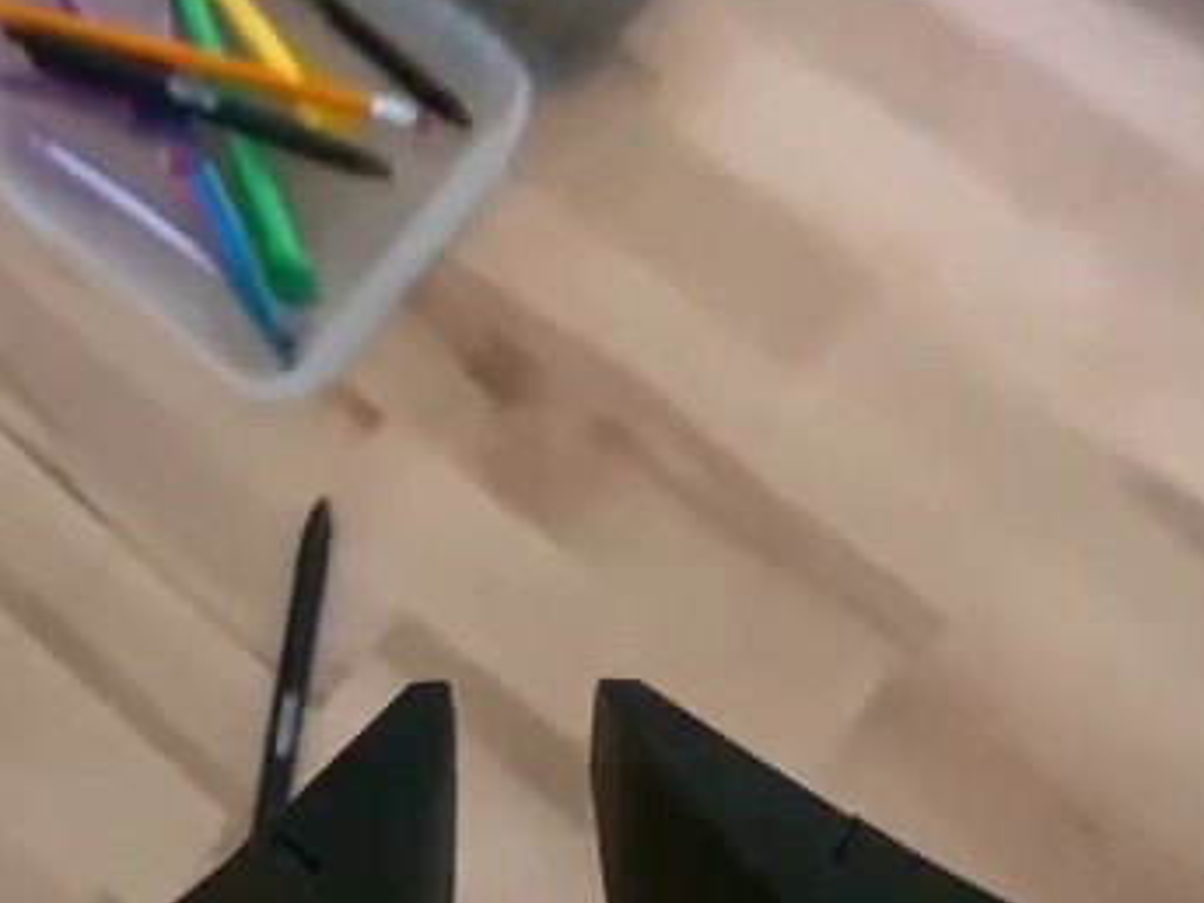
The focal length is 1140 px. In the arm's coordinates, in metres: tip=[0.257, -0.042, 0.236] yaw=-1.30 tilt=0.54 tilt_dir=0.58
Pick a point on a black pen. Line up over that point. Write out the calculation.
Black pen: pixel (68, 61)
Spot straight below the gripper: (621, 731)
Offset right in the image ≈ -0.185 m
Offset up in the image ≈ 0.232 m
Image right, in the arm's axes = (cos(yaw), sin(yaw)) = (cos(-1.30), sin(-1.30)) = (0.267, -0.964)
Image up, in the arm's axes = (-sin(yaw), cos(yaw)) = (0.964, 0.267)
Move = offset right · image right + offset up · image up = -0.185 · (0.267, -0.964) + 0.232 · (0.964, 0.267) = (0.174, 0.240) m
New position = tip + move = (0.257, -0.042) + (0.174, 0.240) = (0.431, 0.198) m
Length of the move = √(0.174² + 0.240²) = 0.296 m
Lined up before the move (within 0.02 m)? 0.296 ≥ 0.02, so no
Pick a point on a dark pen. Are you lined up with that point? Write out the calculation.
Dark pen: pixel (449, 99)
Spot straight below the gripper: (621, 731)
Offset right in the image ≈ -0.051 m
Offset up in the image ≈ 0.211 m
Image right, in the arm's axes = (cos(yaw), sin(yaw)) = (cos(-1.30), sin(-1.30)) = (0.267, -0.964)
Image up, in the arm's axes = (-sin(yaw), cos(yaw)) = (0.964, 0.267)
Move = offset right · image right + offset up · image up = -0.051 · (0.267, -0.964) + 0.211 · (0.964, 0.267) = (0.190, 0.106) m
New position = tip + move = (0.257, -0.042) + (0.190, 0.106) = (0.447, 0.064) m
Length of the move = √(0.190² + 0.106²) = 0.218 m
Lined up (within 0.02 m)? 0.218 ≥ 0.02, so no
